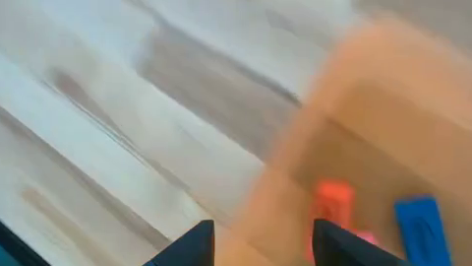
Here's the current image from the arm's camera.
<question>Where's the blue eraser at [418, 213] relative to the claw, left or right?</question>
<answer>Right.</answer>
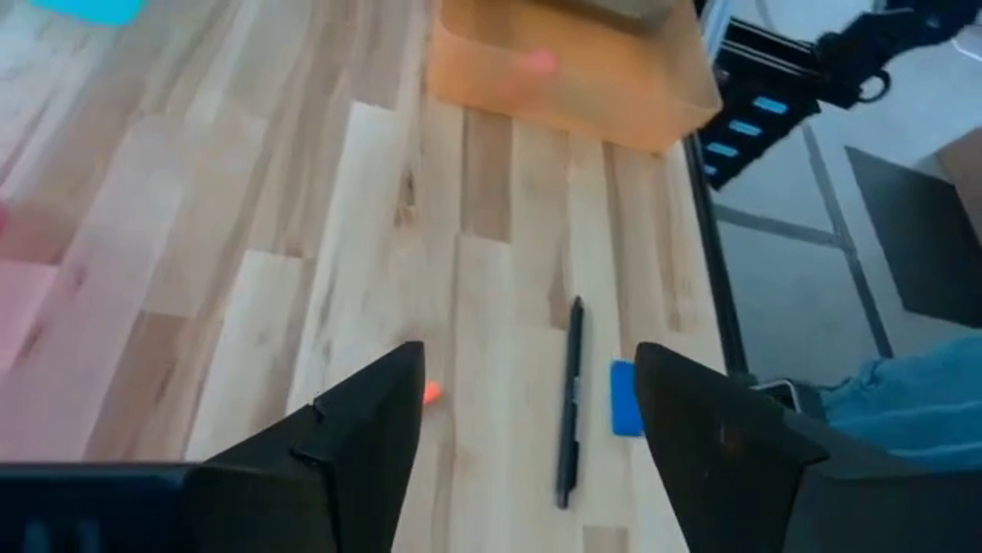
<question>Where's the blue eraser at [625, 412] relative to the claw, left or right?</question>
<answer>Right.</answer>
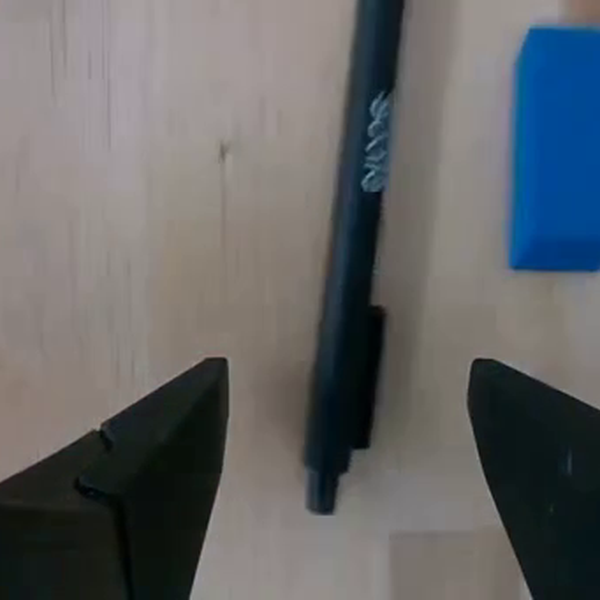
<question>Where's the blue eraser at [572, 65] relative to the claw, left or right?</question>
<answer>Right.</answer>
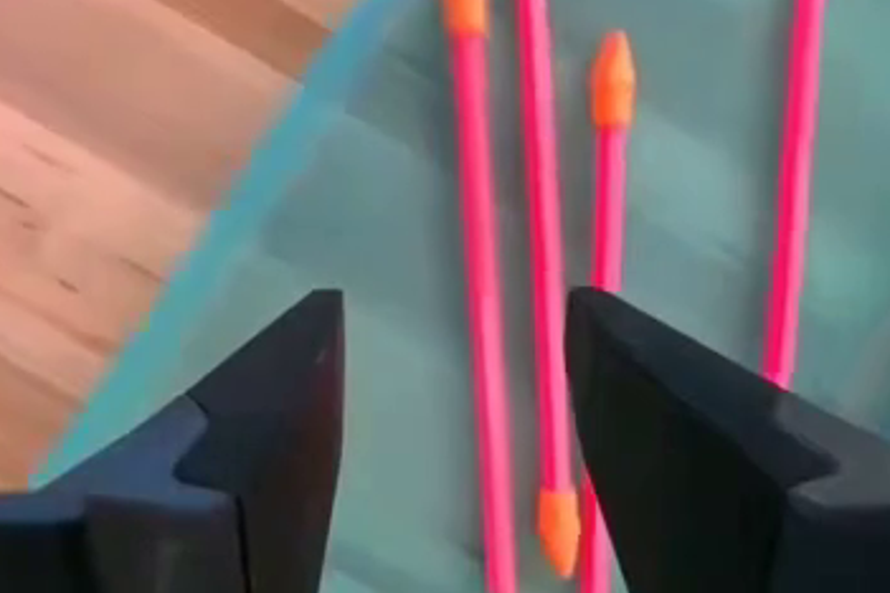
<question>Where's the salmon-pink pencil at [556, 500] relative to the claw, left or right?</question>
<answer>Right.</answer>
